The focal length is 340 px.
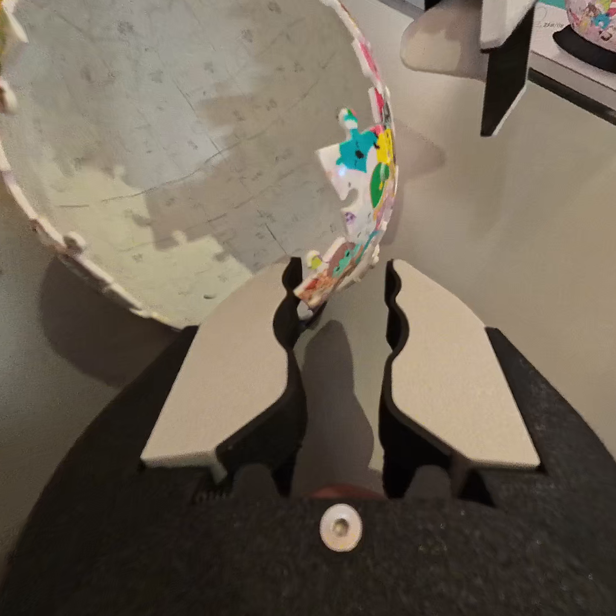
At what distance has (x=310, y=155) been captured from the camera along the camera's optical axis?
11.0 cm

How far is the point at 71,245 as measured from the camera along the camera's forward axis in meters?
0.102

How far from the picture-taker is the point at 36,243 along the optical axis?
201 millimetres

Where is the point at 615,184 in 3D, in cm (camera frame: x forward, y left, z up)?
(23.2, -23.6, 9.5)

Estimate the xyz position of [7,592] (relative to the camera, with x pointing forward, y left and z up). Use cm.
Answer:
(5.3, 3.9, -3.8)

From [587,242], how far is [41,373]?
318mm

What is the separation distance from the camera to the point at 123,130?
0.421ft

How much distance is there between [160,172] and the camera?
0.465ft

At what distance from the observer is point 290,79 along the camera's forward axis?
118 mm

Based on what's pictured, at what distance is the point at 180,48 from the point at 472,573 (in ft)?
0.518

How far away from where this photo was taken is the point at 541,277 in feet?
0.645

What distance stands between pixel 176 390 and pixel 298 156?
0.097 m

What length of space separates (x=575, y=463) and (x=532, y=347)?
143mm

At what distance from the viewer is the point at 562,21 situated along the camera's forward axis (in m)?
0.276

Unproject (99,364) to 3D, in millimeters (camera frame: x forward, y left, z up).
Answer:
(174, 95, -25)

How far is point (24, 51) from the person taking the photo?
95 millimetres

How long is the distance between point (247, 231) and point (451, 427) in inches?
4.74

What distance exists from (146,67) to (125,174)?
38 millimetres
